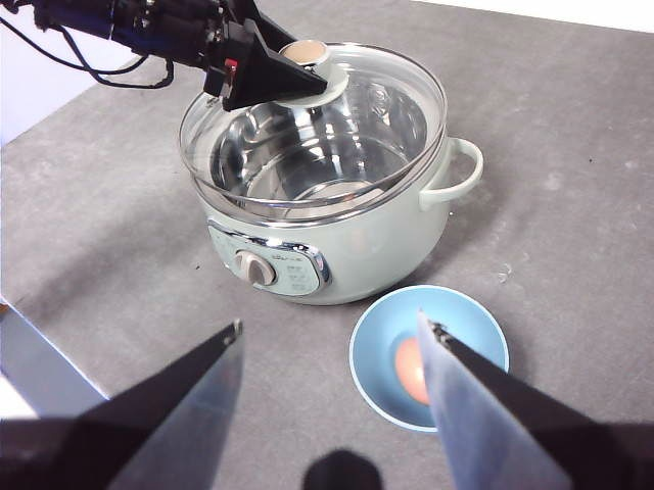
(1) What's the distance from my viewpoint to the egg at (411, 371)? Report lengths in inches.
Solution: 14.6 inches
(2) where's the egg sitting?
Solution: in the blue bowl
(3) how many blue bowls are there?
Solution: there is one blue bowl.
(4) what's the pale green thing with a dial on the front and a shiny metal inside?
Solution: it's an electric cooking pot.
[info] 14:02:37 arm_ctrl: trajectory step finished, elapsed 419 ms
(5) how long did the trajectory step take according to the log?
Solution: 419 ms
